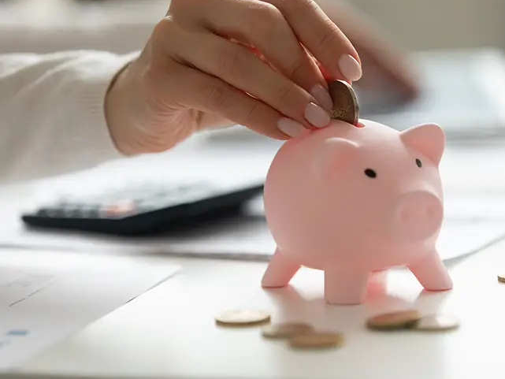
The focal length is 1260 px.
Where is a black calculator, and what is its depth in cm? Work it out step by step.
Pixel: (142, 208)
Edge pixels: (24, 220), (262, 189)
Size in the image = sqrt((262 - 24)^2 + (220 - 189)^2) = 240 px
Actual size ≈ 13.6 cm
Depth = focal length * actual size / size in the image = 1260 * 13.6 / 240 = 71.4 cm
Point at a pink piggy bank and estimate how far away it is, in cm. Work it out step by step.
Pixel: (357, 206)
Edge pixels: (273, 238), (439, 175)
Size in the image = sqrt((439 - 273)^2 + (238 - 175)^2) = 178 px
Actual size ≈ 7.5 cm
Depth = focal length * actual size / size in the image = 1260 * 7.5 / 178 = 53.1 cm
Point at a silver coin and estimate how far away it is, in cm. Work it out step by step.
Pixel: (343, 102)
Edge pixels: (336, 80), (353, 124)
Size in the image = sqrt((353 - 336)^2 + (124 - 80)^2) = 47 px
Actual size ≈ 2.1 cm
Depth = focal length * actual size / size in the image = 1260 * 2.1 / 47 = 56.3 cm
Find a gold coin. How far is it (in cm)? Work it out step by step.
Pixel: (243, 317)
Edge pixels: (215, 319), (270, 317)
Size in the image = sqrt((270 - 215)^2 + (319 - 317)^2) = 55 px
Actual size ≈ 2.2 cm
Depth = focal length * actual size / size in the image = 1260 * 2.2 / 55 = 50.4 cm
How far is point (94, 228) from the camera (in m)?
0.697
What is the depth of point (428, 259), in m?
0.549
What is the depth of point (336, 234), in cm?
52.8
